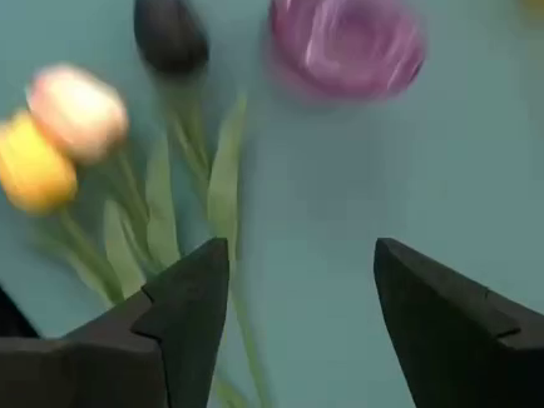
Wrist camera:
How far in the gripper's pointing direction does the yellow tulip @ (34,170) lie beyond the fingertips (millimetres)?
103

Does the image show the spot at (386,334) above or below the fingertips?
below

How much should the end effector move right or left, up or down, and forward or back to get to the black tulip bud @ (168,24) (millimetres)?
60 left, 63 up and 116 forward

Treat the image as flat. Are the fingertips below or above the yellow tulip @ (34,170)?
below

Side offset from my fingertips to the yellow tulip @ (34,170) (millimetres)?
132 left

